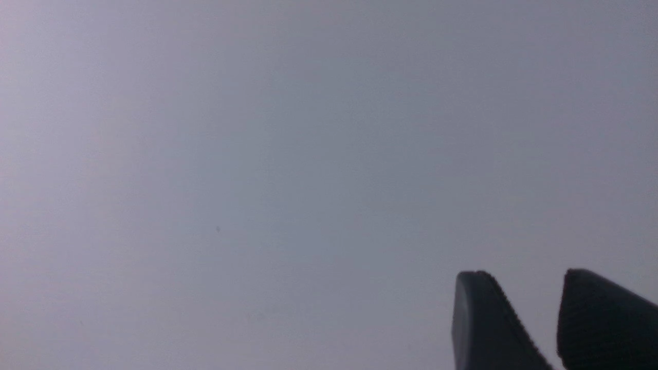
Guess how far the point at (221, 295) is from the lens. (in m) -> around 0.620m
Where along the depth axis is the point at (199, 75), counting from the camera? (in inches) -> around 22.2in
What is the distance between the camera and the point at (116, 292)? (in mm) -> around 648mm
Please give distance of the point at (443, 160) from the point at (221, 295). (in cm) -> around 33.7cm
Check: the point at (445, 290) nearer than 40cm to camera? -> nope
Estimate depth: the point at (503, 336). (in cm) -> around 8.2cm
